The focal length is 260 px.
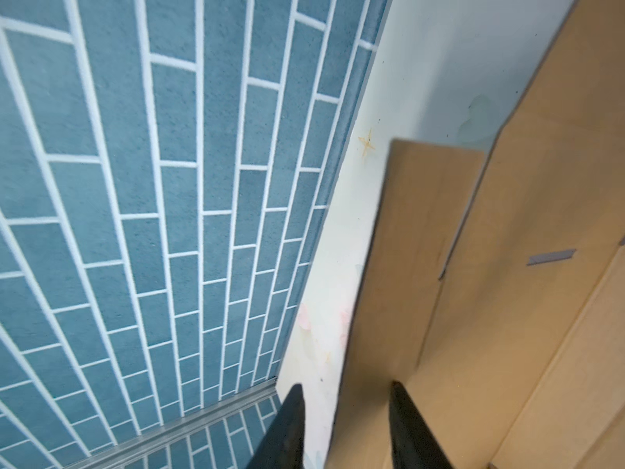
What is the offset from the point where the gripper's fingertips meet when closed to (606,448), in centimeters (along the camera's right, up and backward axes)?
(17.7, -7.4, -4.9)

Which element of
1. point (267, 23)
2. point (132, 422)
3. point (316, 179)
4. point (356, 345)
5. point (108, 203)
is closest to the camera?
point (356, 345)

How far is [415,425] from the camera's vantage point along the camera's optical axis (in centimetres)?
6.8

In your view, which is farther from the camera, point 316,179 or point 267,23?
point 316,179

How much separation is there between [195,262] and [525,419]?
0.412 m

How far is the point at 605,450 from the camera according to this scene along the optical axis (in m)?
0.142

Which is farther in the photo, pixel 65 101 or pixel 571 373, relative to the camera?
pixel 65 101

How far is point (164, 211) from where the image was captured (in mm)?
340

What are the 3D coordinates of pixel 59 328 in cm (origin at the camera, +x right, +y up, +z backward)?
(-32.0, -11.3, -37.5)

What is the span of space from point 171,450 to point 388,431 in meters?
0.748

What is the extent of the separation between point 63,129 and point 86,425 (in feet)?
1.704

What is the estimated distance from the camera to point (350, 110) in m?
0.365

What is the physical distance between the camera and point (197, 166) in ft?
1.065

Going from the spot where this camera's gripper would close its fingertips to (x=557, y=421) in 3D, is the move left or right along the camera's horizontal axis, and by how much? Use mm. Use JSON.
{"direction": "right", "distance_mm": 163}

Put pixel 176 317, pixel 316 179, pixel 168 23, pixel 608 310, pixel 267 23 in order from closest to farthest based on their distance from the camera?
pixel 608 310
pixel 168 23
pixel 267 23
pixel 316 179
pixel 176 317

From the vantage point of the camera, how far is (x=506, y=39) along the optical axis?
0.600 ft

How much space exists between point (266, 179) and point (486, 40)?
0.274 metres

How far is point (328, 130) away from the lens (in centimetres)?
37.0

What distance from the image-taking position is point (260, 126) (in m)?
0.327

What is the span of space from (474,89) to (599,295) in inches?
6.49

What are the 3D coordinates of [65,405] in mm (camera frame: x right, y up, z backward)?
(-391, -256, -462)

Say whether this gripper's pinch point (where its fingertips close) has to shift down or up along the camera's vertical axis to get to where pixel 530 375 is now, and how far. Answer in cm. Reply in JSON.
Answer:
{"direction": "down", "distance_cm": 3.6}

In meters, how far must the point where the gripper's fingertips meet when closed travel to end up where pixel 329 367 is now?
0.395

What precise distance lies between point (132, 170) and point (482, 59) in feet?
1.116

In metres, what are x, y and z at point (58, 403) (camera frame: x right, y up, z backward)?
(-0.394, -0.248, -0.455)

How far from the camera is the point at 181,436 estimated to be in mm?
650

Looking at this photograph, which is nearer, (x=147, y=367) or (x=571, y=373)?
(x=571, y=373)
